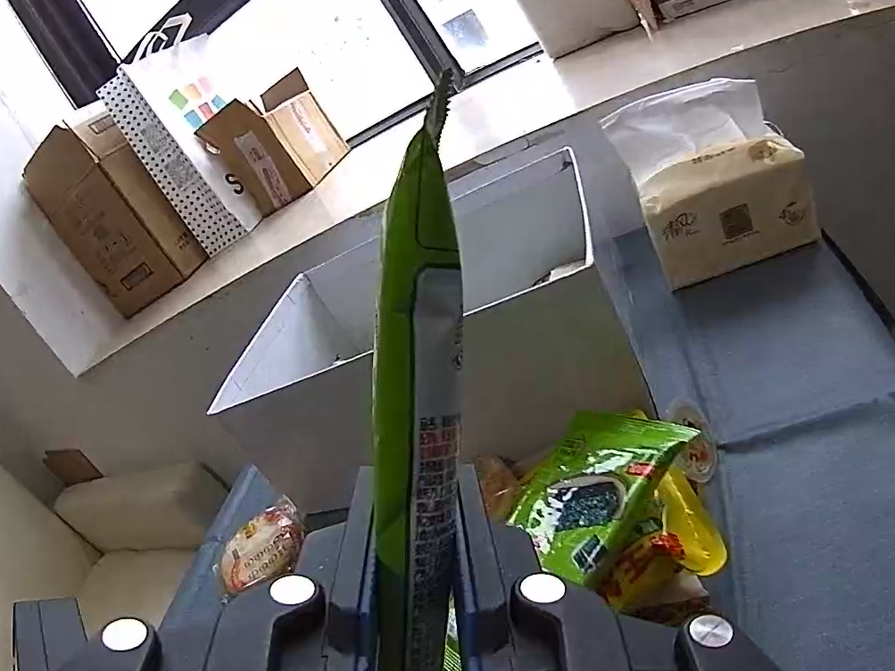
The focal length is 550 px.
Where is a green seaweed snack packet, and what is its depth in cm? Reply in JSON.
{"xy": [422, 307], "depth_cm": 7.8}
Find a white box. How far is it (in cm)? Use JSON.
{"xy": [546, 351], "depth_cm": 28.8}
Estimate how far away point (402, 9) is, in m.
0.908
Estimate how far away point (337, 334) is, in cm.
55.8
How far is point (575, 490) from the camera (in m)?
0.239
